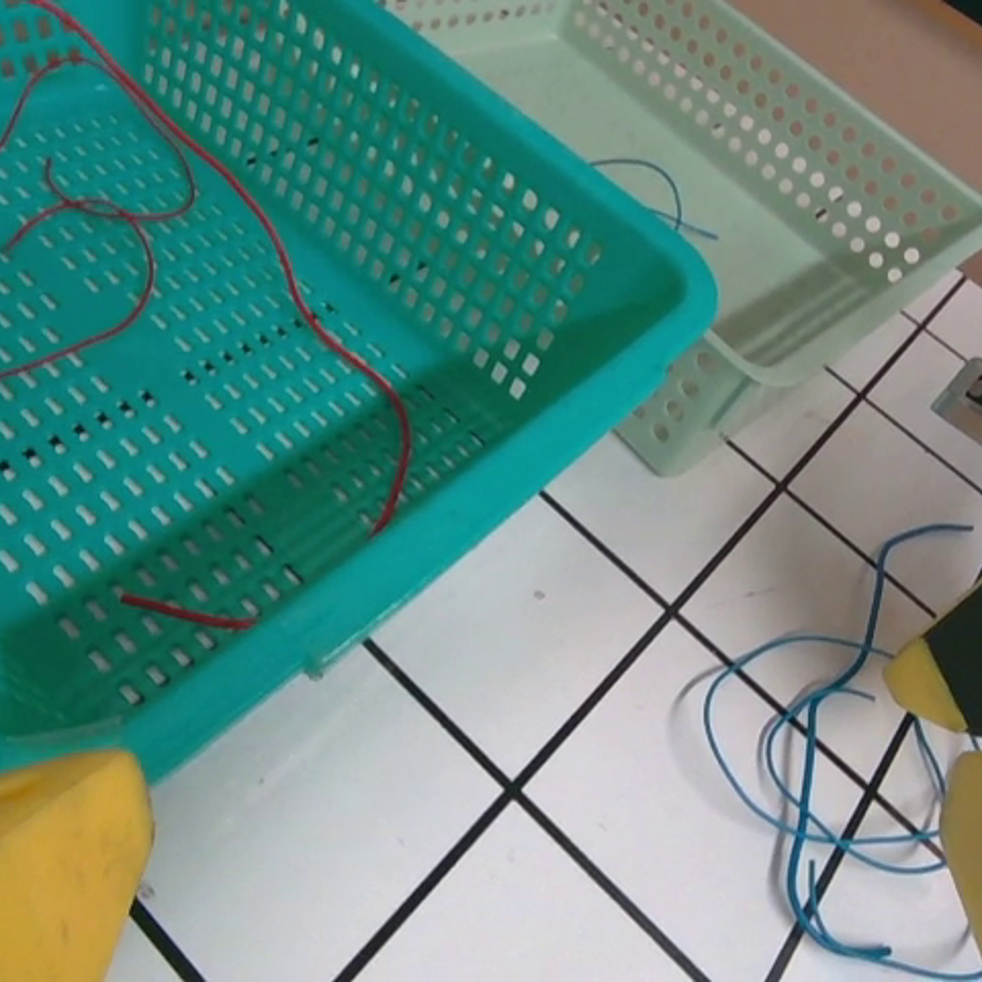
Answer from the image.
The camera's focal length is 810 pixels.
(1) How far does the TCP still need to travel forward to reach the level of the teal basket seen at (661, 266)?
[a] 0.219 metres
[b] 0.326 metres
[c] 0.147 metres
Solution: [a] 0.219 metres
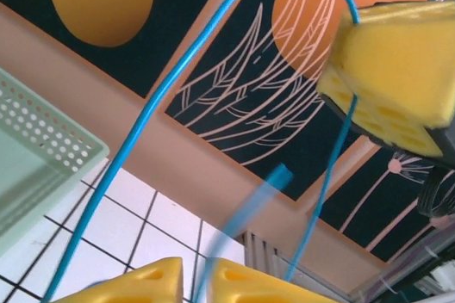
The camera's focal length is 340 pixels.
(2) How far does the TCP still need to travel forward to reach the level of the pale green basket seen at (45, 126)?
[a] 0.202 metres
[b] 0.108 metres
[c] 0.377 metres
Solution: [c] 0.377 metres
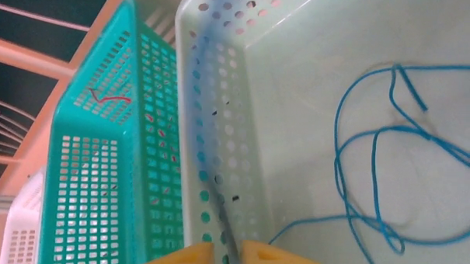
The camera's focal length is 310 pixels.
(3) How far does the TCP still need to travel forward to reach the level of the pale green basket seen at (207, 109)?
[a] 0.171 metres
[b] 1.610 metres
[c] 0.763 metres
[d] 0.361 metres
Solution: [a] 0.171 metres
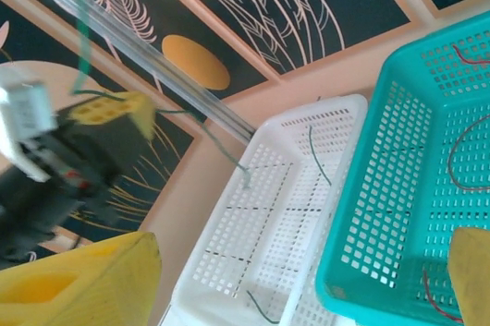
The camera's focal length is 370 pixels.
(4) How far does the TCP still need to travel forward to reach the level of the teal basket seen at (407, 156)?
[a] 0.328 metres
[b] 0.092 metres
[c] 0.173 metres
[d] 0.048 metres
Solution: [a] 0.328 metres
